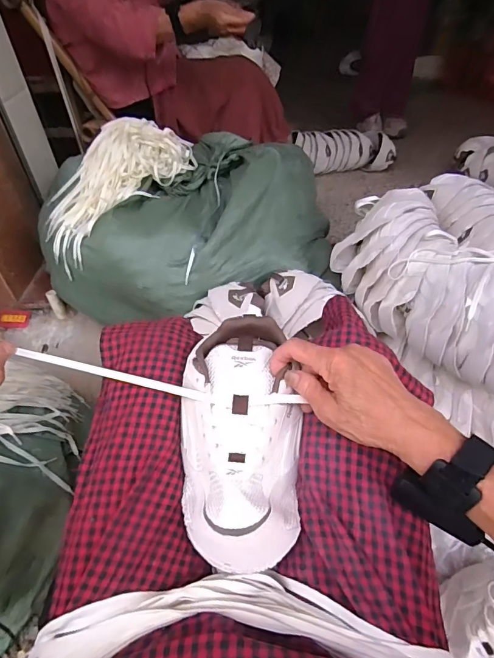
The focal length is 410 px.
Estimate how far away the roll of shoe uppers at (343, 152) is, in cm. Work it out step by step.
Opposite edges: (297, 146), (393, 141)
Real size ~ 36.4 cm
Apparent size = sqrt((393 - 297)**2 + (146 - 141)**2) = 96 px
Depth = focal length * real size / apparent size = 410 * 36.4 / 96 = 155.5 cm
